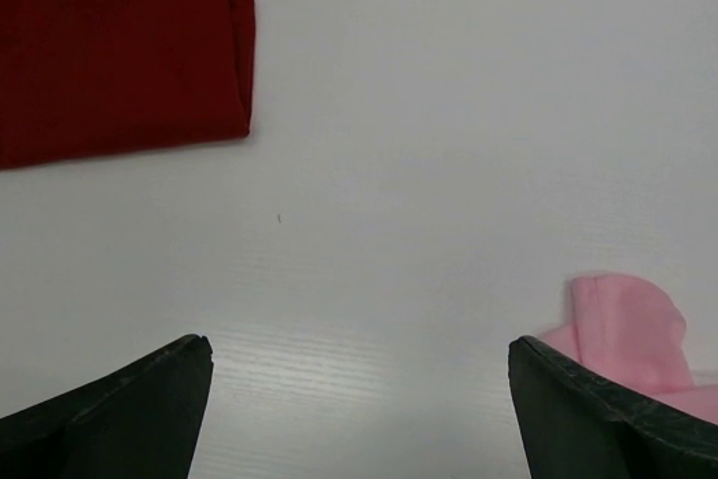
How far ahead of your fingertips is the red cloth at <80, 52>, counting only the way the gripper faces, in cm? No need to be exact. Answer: Still 27 centimetres.
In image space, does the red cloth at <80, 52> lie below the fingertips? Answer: No.
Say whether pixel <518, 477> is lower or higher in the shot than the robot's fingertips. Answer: In the shot, pixel <518, 477> appears lower than the robot's fingertips.
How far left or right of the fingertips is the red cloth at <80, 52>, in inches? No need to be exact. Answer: Probably 8 inches to the left.
